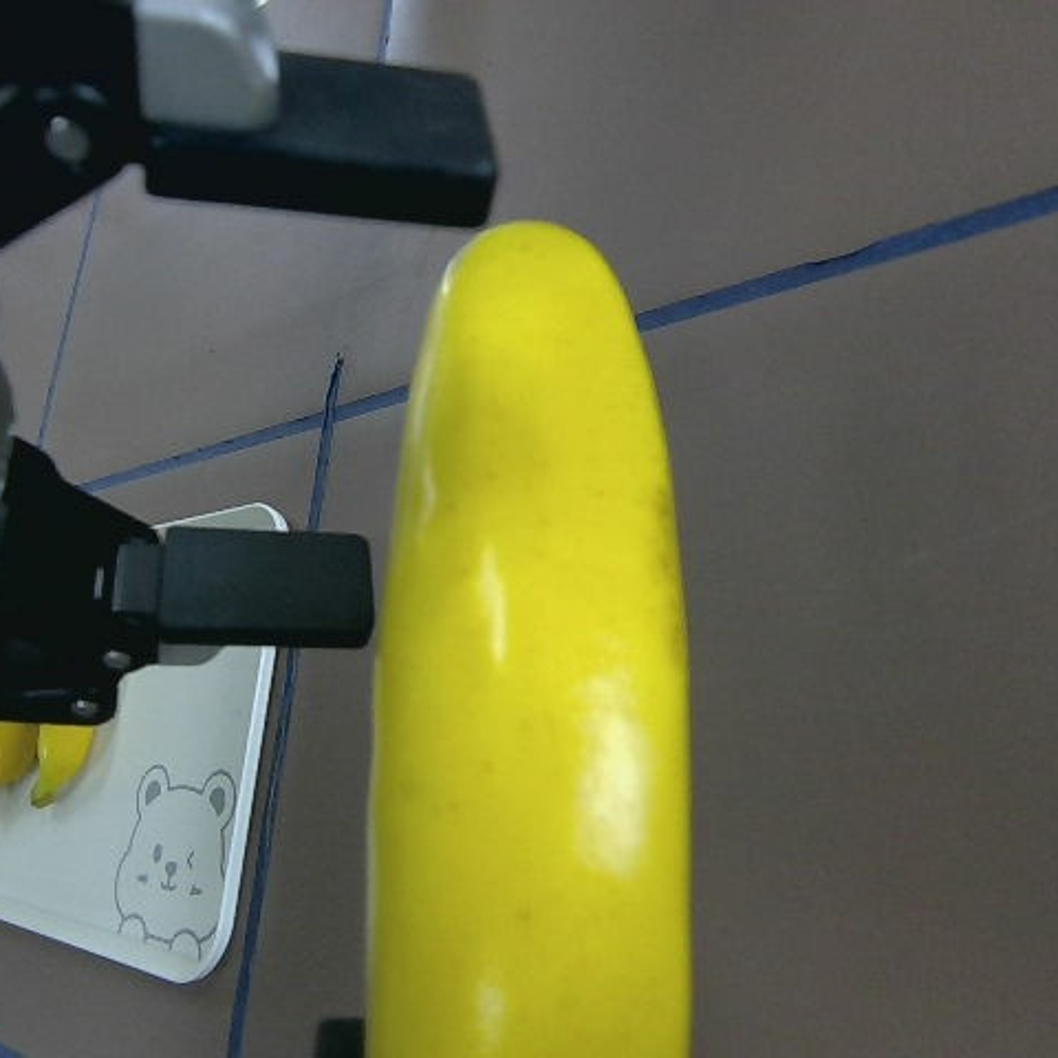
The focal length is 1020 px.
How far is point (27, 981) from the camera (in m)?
0.657
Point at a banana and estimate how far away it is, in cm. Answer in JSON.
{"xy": [532, 799], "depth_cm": 10.9}
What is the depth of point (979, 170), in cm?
36.3
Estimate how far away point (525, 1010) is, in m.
0.104
